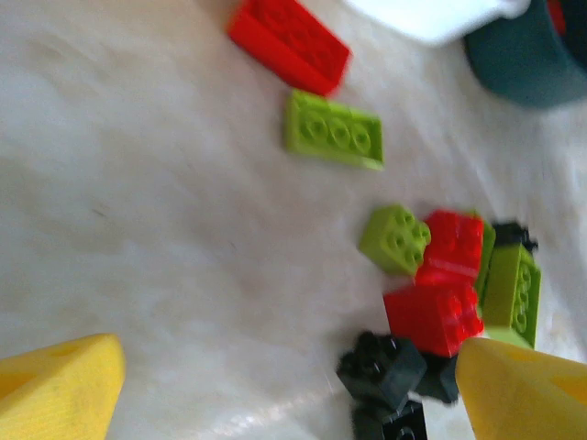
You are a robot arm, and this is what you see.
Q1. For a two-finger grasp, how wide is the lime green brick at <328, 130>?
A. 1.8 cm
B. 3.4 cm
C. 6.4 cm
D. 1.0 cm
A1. B. 3.4 cm

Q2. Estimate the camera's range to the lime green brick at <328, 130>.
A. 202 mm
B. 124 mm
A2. A. 202 mm

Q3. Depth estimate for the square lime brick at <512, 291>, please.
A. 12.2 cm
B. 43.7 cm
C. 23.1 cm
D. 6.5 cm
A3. C. 23.1 cm

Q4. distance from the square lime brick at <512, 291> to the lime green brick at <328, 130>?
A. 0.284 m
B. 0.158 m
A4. B. 0.158 m

